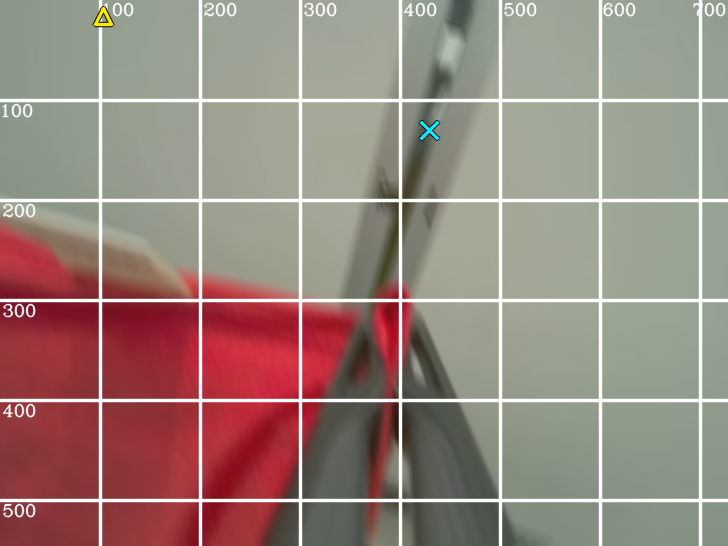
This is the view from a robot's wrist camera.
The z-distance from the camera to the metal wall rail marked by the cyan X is 47.3 cm.
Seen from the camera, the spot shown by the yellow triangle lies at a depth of 47.9 cm.
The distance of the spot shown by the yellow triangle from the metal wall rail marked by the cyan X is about 36.0 cm.
